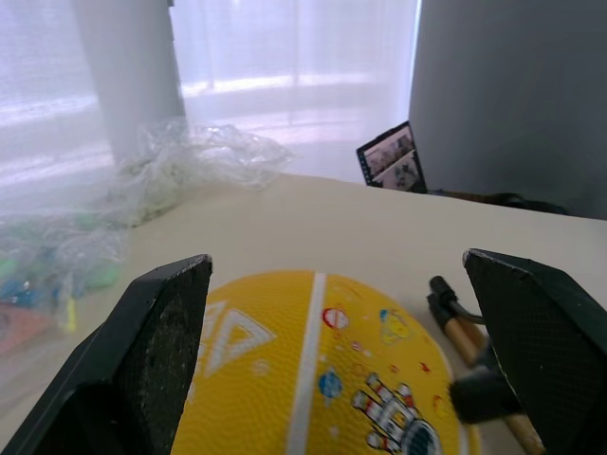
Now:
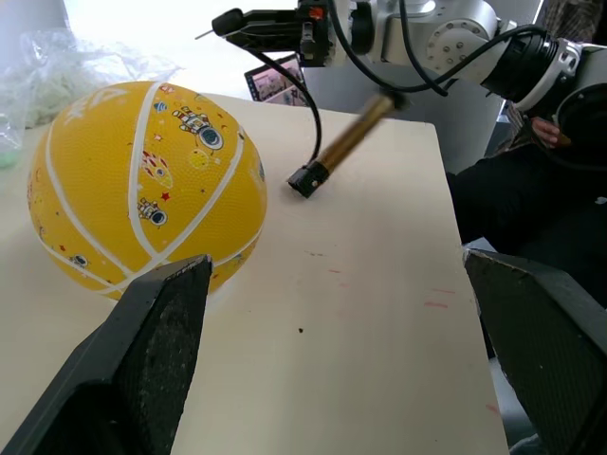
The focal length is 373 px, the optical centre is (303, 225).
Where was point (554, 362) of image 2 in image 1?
on the gripper
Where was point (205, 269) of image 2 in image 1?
on the gripper
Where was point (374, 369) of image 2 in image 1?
out of view
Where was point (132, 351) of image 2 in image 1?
on the gripper
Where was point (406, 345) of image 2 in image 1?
out of view
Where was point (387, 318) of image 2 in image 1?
out of view
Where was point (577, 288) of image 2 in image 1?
on the gripper
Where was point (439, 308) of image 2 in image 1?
out of view
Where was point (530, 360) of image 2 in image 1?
on the gripper
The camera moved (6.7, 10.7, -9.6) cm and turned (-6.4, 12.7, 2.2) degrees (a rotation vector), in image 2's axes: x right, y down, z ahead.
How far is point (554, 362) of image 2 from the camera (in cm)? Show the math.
Same point in image 1: it moves with the camera, so can't triangulate
Depth ≈ 6.7 cm
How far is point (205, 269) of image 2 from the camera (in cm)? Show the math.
Same point in image 1: it moves with the camera, so can't triangulate
Depth ≈ 9.9 cm
